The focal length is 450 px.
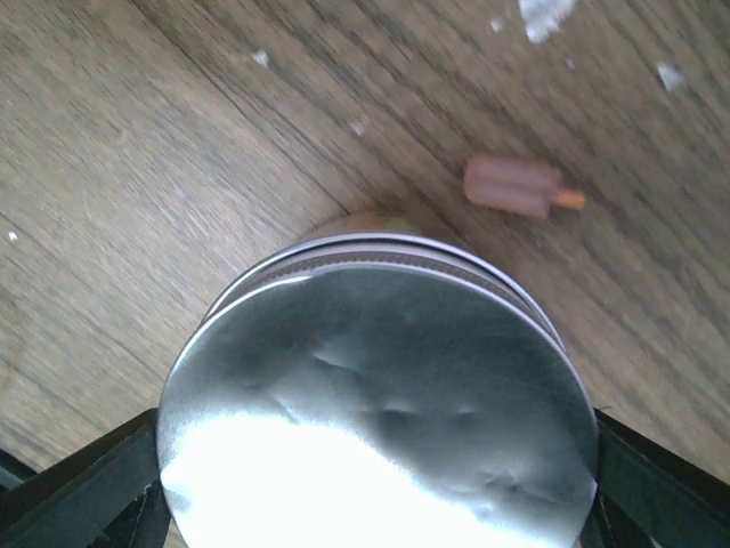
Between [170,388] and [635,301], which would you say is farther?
[635,301]

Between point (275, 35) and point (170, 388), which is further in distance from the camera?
point (275, 35)

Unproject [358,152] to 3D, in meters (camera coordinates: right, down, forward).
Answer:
(-0.001, -0.038, 0.138)

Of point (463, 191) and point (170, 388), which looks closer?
point (170, 388)

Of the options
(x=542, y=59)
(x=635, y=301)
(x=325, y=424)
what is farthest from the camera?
(x=635, y=301)

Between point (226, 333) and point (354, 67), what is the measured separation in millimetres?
92

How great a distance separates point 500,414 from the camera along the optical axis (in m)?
0.075

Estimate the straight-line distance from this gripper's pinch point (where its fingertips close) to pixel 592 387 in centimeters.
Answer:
10.4

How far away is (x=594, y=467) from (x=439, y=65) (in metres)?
0.109

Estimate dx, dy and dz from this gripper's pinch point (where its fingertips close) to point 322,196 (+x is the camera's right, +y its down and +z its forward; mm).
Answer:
(-15, -59, 48)

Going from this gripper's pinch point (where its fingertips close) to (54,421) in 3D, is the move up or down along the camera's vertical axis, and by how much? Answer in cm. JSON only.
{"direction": "down", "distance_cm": 2.6}

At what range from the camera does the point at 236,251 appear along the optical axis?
0.152m

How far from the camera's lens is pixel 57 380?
0.174 meters

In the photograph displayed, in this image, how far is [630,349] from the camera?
0.153 meters

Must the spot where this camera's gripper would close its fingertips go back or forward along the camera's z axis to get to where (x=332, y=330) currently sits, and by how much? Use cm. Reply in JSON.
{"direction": "back", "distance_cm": 2.2}

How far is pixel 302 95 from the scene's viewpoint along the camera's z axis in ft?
0.438

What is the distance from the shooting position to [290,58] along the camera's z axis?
0.130 meters

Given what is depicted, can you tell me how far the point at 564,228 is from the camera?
0.463ft

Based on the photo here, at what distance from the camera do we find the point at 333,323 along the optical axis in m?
0.073

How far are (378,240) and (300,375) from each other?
2.7cm

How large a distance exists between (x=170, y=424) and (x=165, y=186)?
0.091 metres

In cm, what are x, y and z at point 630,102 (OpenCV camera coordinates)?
(7.8, -5.0, 12.8)

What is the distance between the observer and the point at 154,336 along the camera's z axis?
165 mm

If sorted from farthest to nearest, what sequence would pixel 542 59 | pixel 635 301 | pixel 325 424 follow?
pixel 635 301
pixel 542 59
pixel 325 424

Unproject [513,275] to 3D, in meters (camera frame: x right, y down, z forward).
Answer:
(0.050, 0.001, 0.147)

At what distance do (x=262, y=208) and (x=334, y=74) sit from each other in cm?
4.7

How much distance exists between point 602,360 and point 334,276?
0.127m
